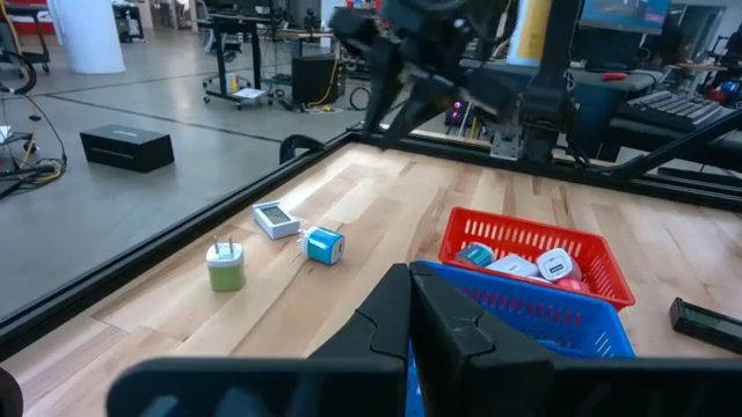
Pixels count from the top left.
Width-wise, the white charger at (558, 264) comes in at 3.4 cm.
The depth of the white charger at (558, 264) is 35.0 cm.
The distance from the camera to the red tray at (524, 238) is 39.0 cm.
